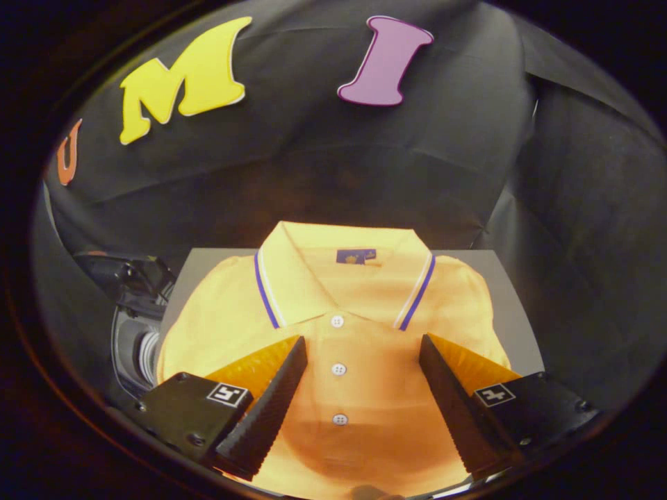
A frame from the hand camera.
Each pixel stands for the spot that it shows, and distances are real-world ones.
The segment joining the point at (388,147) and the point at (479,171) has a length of 22 cm.
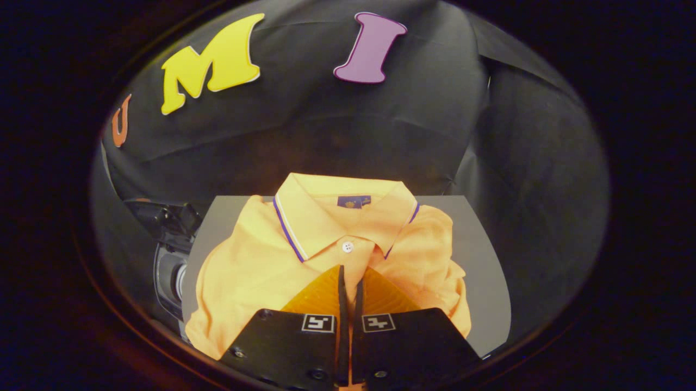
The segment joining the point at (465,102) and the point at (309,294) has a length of 53 cm.
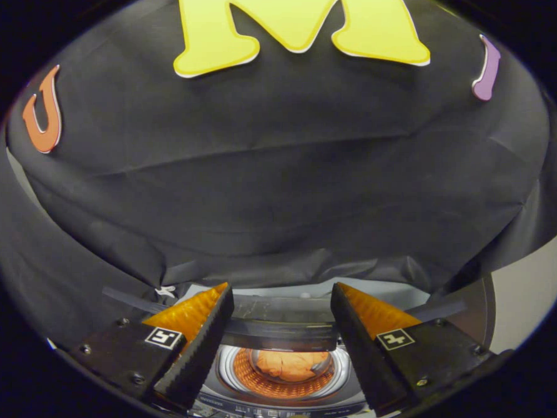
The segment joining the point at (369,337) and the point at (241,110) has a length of 33 cm.
